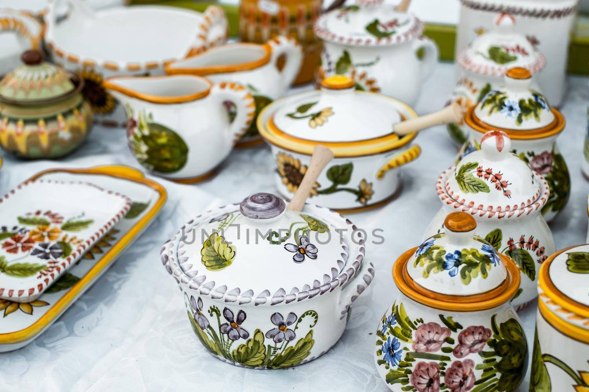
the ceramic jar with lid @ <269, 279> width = 154 millimetres.
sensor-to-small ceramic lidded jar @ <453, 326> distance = 729 millimetres.
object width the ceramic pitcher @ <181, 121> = 147 millimetres.
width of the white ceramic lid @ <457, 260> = 65 millimetres.
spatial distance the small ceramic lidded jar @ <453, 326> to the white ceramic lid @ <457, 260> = 46 millimetres.
